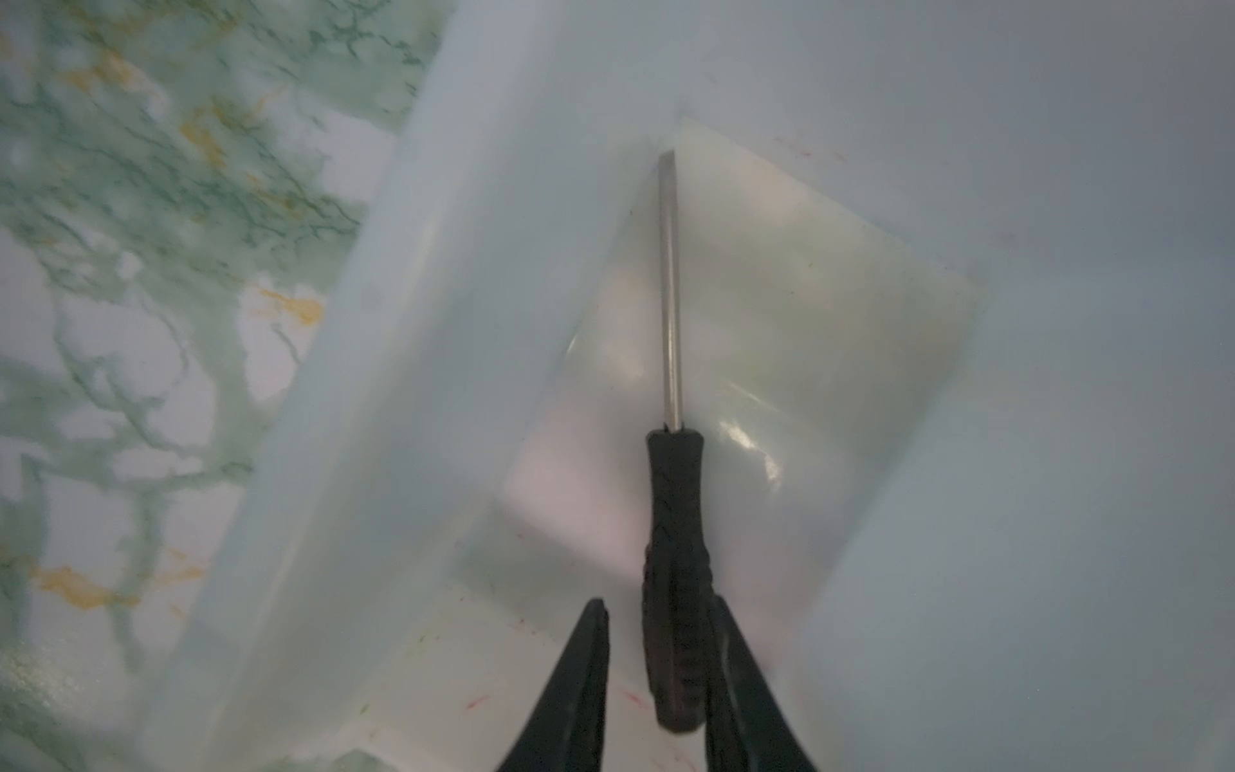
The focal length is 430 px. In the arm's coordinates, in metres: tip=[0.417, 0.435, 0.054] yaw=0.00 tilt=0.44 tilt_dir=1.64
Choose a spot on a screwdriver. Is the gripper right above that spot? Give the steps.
Screwdriver: at (675, 567)
Going straight down, the gripper lands at: (638, 550)
Error right in the picture: about 0.010 m
Error up in the picture: about 0.004 m
Picture right, in the arm's axes = (cos(yaw), sin(yaw)) = (cos(0.00), sin(0.00)) = (1.000, 0.000)
Picture up, in the arm's axes = (-sin(yaw), cos(yaw)) = (0.000, 1.000)
Move = error right * picture right + error up * picture up = 0.010 * (1.000, 0.000) + 0.004 * (0.000, 1.000) = (0.010, 0.004) m
Goal = tip + move = (0.417, 0.435) + (0.010, 0.004) = (0.427, 0.439) m
Distance to move = sqrt(0.010^2 + 0.004^2) = 0.011 m
Lined up (within 0.02 m)? 0.011 < 0.02, so yes
